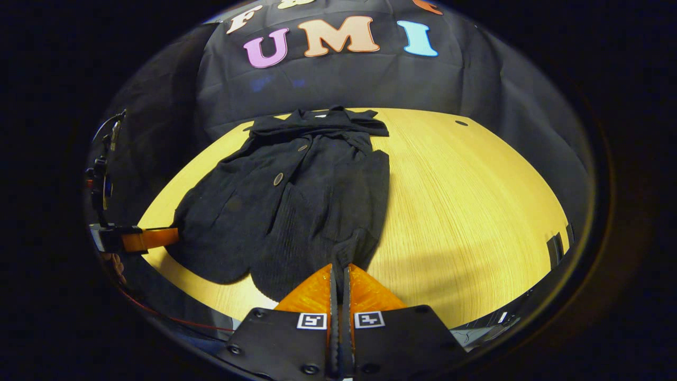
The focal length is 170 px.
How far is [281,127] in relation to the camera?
14.44 inches

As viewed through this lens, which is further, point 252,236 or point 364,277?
point 252,236

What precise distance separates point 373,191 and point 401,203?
0.140 feet

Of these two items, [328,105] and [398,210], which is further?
[328,105]

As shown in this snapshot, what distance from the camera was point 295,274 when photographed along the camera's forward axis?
165mm

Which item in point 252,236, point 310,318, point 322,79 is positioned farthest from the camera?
point 322,79

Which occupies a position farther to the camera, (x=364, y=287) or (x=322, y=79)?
(x=322, y=79)

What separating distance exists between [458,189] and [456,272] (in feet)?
0.515

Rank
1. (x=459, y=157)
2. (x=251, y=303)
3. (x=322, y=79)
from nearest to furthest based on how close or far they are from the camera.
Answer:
1. (x=251, y=303)
2. (x=459, y=157)
3. (x=322, y=79)

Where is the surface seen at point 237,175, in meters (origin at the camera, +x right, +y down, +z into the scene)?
(-0.198, -0.074, 0.311)

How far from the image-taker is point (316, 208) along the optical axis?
0.212 meters

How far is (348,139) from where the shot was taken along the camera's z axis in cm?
34.8

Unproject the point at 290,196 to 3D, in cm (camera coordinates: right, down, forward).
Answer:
(-6.0, -1.7, 23.2)

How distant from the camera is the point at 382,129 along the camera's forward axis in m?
0.377

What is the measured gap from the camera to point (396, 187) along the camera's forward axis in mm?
245

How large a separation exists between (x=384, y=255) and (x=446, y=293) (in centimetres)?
8.7

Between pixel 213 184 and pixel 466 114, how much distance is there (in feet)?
3.462

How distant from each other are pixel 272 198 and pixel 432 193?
0.774ft

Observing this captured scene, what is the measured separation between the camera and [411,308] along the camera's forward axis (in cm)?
7.0

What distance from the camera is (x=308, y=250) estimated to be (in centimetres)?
18.2

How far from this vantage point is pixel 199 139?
0.817 metres

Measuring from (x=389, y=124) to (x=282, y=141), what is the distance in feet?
0.977

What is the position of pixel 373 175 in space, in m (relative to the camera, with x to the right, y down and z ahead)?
(0.057, -0.052, 0.245)
